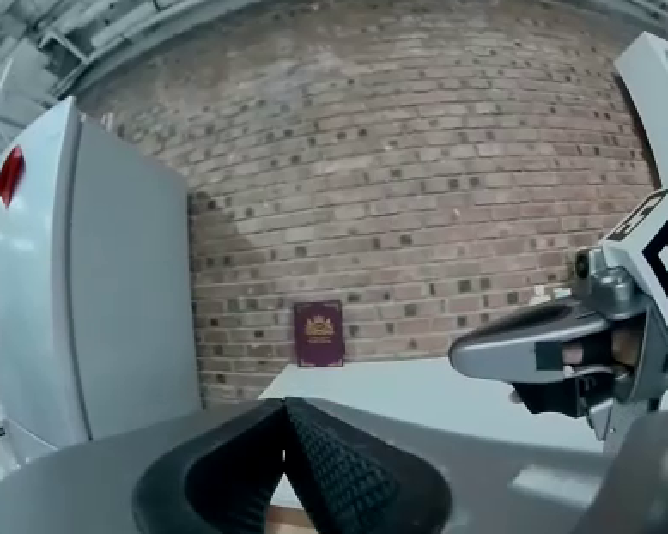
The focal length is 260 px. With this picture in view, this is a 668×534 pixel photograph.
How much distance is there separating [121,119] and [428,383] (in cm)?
188.6

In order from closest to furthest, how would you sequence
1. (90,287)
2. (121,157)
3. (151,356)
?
(90,287), (121,157), (151,356)

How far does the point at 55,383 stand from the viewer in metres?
0.339

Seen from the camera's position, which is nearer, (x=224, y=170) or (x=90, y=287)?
(x=90, y=287)

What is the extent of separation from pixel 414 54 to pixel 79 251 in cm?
137.0

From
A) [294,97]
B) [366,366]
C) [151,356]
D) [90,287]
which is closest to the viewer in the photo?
[90,287]

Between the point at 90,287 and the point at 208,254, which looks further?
the point at 208,254

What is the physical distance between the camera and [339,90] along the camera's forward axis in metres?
0.939

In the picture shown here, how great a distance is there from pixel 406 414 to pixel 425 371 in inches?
10.26

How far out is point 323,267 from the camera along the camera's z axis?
0.916 meters

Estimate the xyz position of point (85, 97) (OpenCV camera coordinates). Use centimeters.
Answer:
(-167.5, -122.6, 110.1)

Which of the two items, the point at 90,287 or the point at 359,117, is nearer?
the point at 90,287

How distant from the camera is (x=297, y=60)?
961 millimetres

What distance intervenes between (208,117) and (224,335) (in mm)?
969

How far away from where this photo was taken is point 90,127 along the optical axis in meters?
0.434

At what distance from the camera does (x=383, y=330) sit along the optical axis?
2.924 ft

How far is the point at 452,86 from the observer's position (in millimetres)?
904

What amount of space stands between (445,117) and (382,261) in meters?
0.610

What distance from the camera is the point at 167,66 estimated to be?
1.032 meters

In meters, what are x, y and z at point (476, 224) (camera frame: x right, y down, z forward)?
(0.505, -0.149, 0.881)

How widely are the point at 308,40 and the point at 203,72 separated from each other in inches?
21.19

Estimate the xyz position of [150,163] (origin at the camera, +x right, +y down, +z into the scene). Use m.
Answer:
(-0.587, -0.345, 0.680)

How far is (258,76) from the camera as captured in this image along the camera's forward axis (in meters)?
0.974
